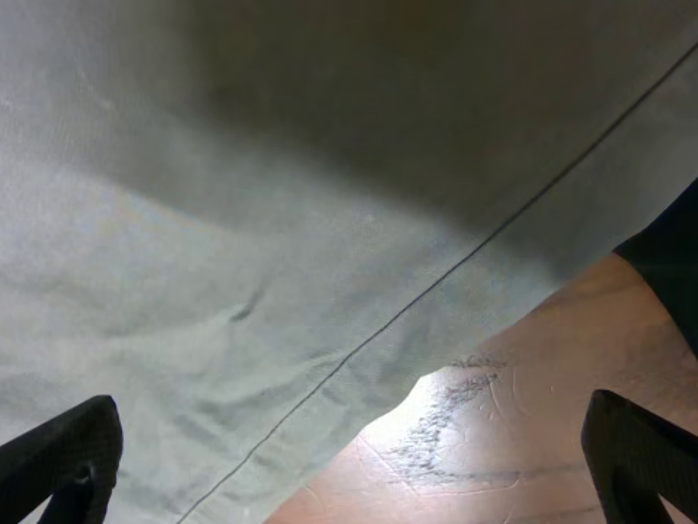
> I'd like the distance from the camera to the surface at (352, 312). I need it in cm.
About 17.0 centimeters.
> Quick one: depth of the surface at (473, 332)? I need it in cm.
The surface at (473, 332) sits about 16.9 centimeters away.
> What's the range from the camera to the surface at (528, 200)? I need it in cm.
It's 15.3 centimeters away.
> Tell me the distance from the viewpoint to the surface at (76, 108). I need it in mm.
It's roughly 157 millimeters from the lens.
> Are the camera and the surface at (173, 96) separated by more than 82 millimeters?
Yes
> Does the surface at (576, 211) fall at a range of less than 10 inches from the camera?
Yes
